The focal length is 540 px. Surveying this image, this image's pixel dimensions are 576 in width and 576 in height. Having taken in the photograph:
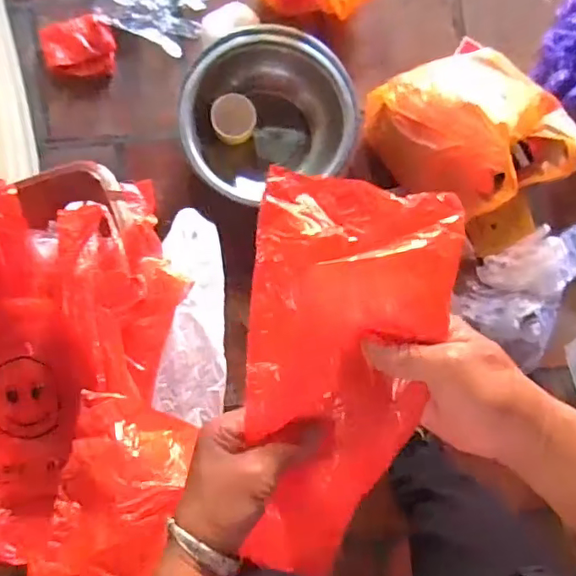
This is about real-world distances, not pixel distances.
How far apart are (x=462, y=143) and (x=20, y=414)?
89.6 cm

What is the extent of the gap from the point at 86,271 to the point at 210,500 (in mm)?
400

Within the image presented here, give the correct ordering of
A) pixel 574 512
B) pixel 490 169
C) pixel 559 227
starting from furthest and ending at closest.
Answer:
1. pixel 559 227
2. pixel 490 169
3. pixel 574 512

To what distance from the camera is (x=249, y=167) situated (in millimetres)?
1181

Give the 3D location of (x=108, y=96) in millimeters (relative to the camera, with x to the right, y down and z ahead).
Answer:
(-386, -407, 1174)

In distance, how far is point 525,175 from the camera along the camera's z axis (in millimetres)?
1214

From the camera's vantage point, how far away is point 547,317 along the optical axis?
1.167 m

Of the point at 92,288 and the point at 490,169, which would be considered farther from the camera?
the point at 490,169

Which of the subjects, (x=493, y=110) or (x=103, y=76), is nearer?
(x=493, y=110)

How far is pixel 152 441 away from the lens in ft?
2.026

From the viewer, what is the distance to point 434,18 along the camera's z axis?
1238mm

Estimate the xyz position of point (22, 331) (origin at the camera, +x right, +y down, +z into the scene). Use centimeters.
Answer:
(-33.2, 5.6, 65.9)

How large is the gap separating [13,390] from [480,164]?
0.916 meters

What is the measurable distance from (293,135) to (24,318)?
0.712 m

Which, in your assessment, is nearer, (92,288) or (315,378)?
(315,378)

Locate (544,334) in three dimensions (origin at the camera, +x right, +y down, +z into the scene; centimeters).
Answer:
(54.4, 10.2, 118.0)

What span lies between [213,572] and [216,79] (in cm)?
97.4

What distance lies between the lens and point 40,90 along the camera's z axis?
47.68 inches

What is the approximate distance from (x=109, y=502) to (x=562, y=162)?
1068 mm

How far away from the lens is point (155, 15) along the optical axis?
121.1 cm

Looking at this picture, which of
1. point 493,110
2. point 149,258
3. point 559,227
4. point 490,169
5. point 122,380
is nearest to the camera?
point 122,380

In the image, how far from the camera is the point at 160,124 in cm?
120.3

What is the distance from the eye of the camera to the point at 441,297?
340mm
